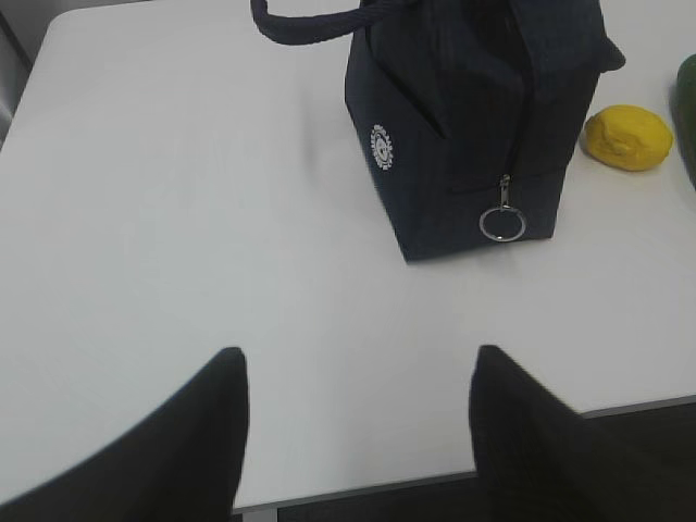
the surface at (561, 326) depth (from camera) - 38.8 centimetres
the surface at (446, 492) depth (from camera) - 32.5 centimetres
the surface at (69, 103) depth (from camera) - 54.9 centimetres
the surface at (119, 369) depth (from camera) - 37.8 centimetres
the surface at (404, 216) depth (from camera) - 40.9 centimetres
